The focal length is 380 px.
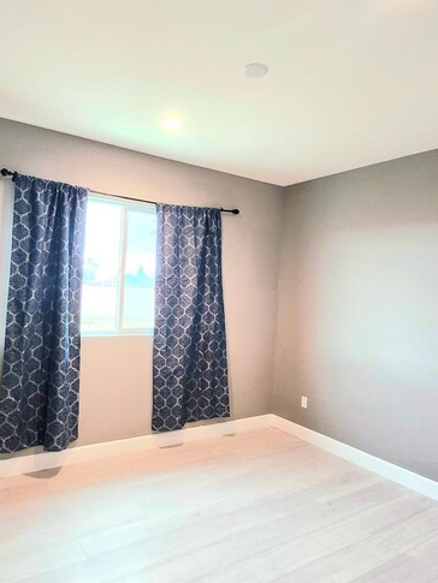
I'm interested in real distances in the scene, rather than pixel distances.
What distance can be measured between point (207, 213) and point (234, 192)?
1.43 ft

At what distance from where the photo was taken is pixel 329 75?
1.97m

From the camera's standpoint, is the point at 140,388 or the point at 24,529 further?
the point at 140,388

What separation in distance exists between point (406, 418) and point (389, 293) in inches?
38.1

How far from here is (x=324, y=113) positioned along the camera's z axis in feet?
7.89

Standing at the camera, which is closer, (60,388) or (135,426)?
(60,388)

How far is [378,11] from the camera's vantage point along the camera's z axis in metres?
1.52

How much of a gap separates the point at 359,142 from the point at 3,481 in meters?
3.51

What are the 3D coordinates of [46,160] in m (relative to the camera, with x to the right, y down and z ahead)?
(-1.31, -0.99, 2.69)

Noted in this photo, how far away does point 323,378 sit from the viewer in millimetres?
3664

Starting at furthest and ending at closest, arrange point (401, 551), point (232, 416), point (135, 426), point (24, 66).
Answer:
point (232, 416) → point (135, 426) → point (401, 551) → point (24, 66)

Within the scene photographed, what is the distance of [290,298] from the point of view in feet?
13.2

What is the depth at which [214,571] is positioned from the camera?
6.33 ft

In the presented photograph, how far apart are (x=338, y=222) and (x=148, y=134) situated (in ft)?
6.26

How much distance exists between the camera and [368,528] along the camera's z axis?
7.96 feet

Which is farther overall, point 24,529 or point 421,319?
point 421,319

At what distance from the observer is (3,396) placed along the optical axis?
8.39 feet

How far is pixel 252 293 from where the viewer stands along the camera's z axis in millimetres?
3938

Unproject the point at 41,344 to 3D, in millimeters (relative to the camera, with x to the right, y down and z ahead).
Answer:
(-1316, 378, 2679)

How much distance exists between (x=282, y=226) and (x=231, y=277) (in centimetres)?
86

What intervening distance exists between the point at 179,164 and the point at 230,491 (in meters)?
2.68

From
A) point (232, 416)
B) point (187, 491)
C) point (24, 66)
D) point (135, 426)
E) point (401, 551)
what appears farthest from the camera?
point (232, 416)

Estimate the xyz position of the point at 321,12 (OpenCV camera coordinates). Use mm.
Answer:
(402, -1129, 1521)
